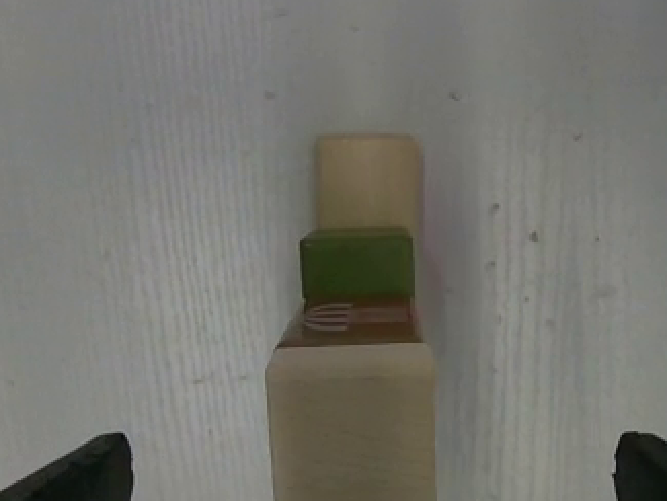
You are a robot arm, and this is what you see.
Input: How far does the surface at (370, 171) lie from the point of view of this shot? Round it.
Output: It's about 0.24 metres away.
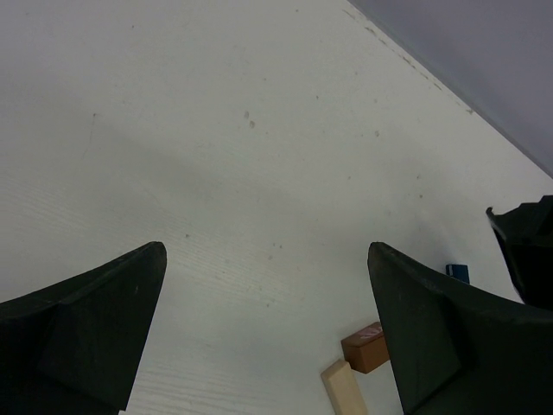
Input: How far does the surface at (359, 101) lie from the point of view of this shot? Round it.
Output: It's about 0.43 metres away.
